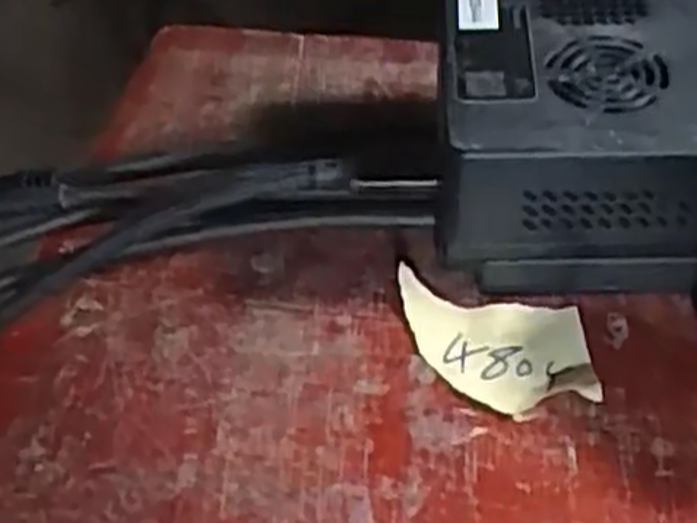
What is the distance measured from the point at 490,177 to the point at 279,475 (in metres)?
0.080

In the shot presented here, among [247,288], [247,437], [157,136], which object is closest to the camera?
[247,437]

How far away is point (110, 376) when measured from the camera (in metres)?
0.252

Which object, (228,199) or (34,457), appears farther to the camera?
(228,199)

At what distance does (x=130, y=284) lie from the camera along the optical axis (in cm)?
27.2

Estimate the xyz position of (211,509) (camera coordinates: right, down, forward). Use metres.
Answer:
(-0.029, 0.053, 0.226)

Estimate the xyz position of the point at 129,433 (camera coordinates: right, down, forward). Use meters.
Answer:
(-0.049, 0.038, 0.240)

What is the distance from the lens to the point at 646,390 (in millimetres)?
236

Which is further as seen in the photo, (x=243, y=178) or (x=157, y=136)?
(x=157, y=136)

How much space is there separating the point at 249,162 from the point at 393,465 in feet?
0.318

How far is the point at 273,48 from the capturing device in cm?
33.3

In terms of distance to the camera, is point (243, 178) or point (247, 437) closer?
point (247, 437)

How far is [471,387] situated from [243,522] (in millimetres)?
60

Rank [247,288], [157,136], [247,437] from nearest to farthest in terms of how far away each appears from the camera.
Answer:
[247,437] → [247,288] → [157,136]

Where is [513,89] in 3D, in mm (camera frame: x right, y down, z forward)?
(39, -41, 238)

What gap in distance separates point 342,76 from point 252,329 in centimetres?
10.3

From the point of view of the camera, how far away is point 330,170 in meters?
0.254

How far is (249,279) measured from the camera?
26.9 centimetres

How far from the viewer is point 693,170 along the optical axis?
0.736 feet

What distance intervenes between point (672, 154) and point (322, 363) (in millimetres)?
96

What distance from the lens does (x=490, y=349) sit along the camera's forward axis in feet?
0.808

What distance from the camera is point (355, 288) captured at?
26.4 cm

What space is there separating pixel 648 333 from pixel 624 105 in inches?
2.27
